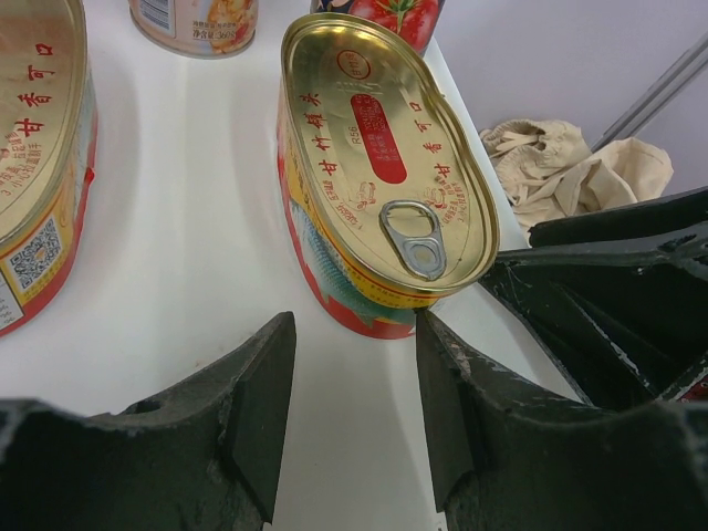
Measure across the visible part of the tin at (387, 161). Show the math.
True size ≈ 8.1 cm
Edges: (285, 207), (462, 128)
Size in the image = sqrt((462 - 285)^2 + (207 - 128)^2) = 194 px
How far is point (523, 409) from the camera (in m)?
0.068
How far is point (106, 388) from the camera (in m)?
0.129
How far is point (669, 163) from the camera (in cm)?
61.3
